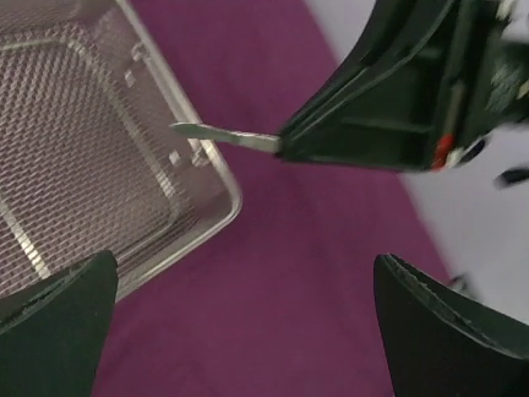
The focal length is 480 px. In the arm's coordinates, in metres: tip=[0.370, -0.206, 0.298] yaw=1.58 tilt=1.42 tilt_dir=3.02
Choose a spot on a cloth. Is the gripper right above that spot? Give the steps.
Cloth: at (243, 385)
Spot straight below the gripper: (6, 366)
Error right in the image ≈ 0.213 m
Error up in the image ≈ 0.008 m (measured parallel to the ground, though from here the point appears below the landing spot)
Image right, in the arm's axes = (cos(yaw), sin(yaw)) = (cos(1.58), sin(1.58)) = (-0.009, 1.000)
Image up, in the arm's axes = (-sin(yaw), cos(yaw)) = (-1.000, -0.009)
Move = error right · image right + error up · image up = 0.213 · (-0.009, 1.000) + 0.008 · (-1.000, -0.009) = (-0.010, 0.213) m
Target = tip + move = (0.370, -0.206) + (-0.010, 0.213) = (0.360, 0.007) m
Distance to move = √((-0.010)² + 0.213²) = 0.213 m
Lined up (within 0.02 m)? 0.213 ≥ 0.02, so no
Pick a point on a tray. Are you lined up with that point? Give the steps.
Tray: at (30, 155)
Spot straight below the gripper: (6, 366)
Error right in the image ≈ -0.023 m (measured parallel to the ground, though from here the point appears right of the landing spot)
Error up in the image ≈ 0.166 m
Image right, in the arm's axes = (cos(yaw), sin(yaw)) = (cos(1.58), sin(1.58)) = (-0.009, 1.000)
Image up, in the arm's axes = (-sin(yaw), cos(yaw)) = (-1.000, -0.009)
Move = error right · image right + error up · image up = -0.023 · (-0.009, 1.000) + 0.166 · (-1.000, -0.009) = (-0.166, -0.024) m
Target = tip + move = (0.370, -0.206) + (-0.166, -0.024) = (0.204, -0.230) m
Distance to move = √((-0.166)² + (-0.024)²) = 0.168 m
Lined up (within 0.02 m)? 0.168 ≥ 0.02, so no
